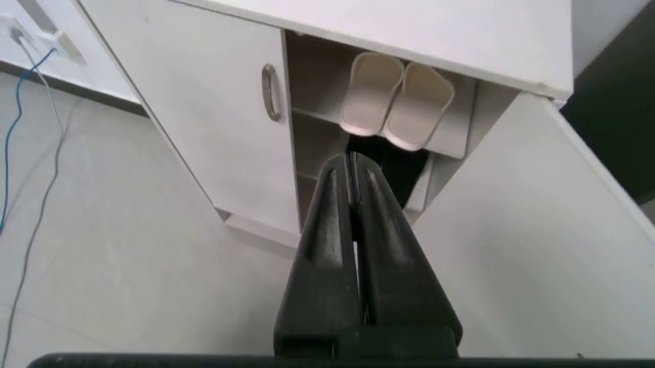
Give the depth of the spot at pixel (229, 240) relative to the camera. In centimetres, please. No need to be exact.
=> 107 centimetres from the camera.
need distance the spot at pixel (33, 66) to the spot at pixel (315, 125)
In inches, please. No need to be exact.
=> About 45 inches apart.
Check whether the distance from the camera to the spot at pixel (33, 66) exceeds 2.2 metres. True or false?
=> false
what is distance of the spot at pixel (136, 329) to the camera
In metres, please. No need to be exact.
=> Its depth is about 1.00 metres.
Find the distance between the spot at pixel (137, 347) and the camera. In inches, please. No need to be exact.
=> 38 inches.
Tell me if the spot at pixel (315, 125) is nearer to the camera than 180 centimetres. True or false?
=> true
